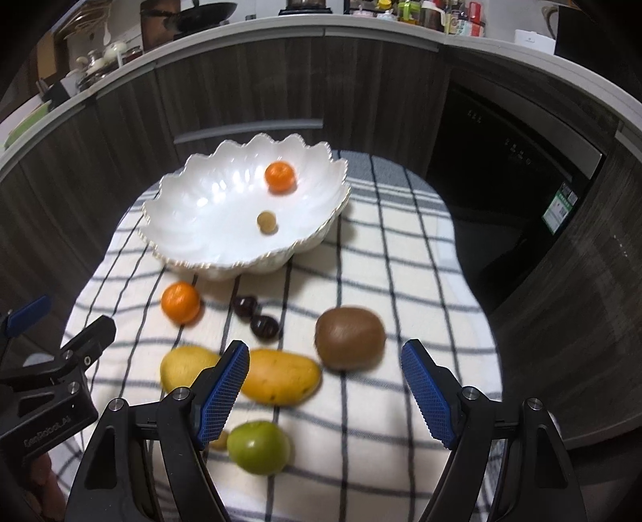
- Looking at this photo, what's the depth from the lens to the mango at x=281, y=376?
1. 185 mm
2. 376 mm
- 1
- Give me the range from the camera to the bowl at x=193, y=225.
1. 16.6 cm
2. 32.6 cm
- 2
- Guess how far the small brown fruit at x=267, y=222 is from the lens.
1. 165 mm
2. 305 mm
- 2
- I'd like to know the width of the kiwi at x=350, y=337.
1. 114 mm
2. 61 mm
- 2
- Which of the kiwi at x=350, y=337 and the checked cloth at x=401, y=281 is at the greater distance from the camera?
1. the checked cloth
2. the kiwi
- 1
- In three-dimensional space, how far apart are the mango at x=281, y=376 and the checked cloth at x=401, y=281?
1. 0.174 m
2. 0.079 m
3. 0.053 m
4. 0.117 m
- 1
